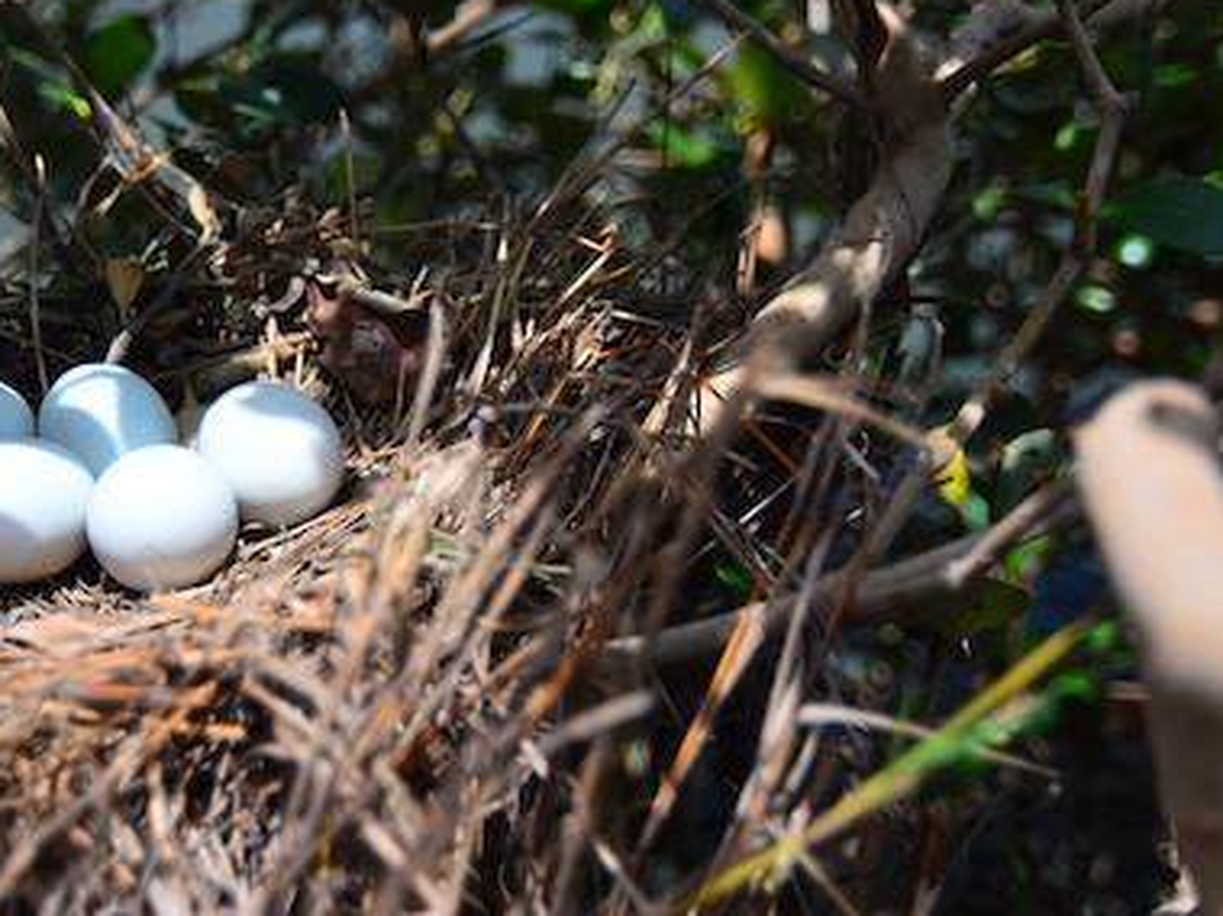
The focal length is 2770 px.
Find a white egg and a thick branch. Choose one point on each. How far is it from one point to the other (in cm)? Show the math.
White egg: pixel (11, 511), depth: about 69.7 cm
Thick branch: pixel (859, 233), depth: about 69.4 cm
Gap across the image: about 22.4 cm
Depth gap = 69.7 - 69.4 = 0.3 cm
Straight-line distance = sqrt(gap across the image^2 + depth gap^2) = sqrt(22.4^2 + 0.3^2) = 22.4 cm
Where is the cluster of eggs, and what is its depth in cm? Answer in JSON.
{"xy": [101, 472], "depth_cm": 73.8}
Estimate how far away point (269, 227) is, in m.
0.771
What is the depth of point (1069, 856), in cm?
82.7
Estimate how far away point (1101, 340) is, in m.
0.915
